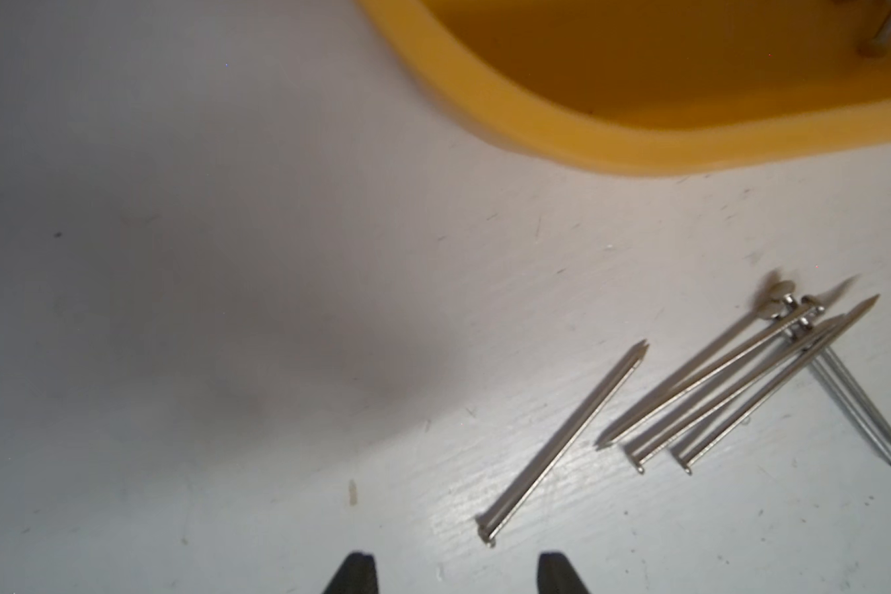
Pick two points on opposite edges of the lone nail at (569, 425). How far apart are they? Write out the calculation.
Real size ≈ 7.5 cm
Endpoints: (480, 535), (638, 342)
Apparent size = √((638 − 480)² + (535 − 342)²) = 249 px
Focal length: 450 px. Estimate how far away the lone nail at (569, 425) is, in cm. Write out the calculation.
Distance = focal length × real size ÷ apparent size = 450 × 7.5 ÷ 249 = 13.6 cm
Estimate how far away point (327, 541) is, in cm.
13.7
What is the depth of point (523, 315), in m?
0.130
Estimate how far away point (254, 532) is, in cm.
13.4
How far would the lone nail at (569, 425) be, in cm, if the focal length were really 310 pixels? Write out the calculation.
Distance = focal length × real size ÷ apparent size = 310 × 7.5 ÷ 249 = 9.3 cm
